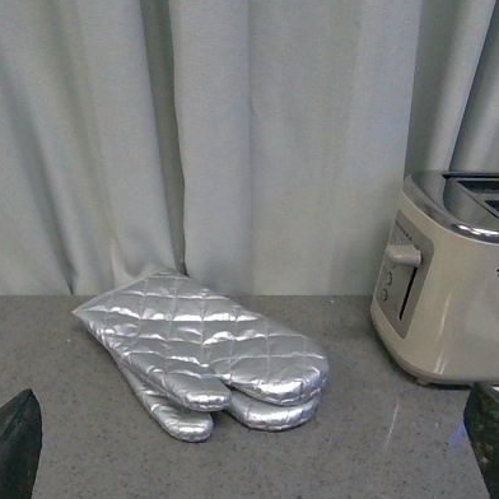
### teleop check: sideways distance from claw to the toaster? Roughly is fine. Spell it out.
right: ten inches

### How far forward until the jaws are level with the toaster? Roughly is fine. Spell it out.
thirteen inches

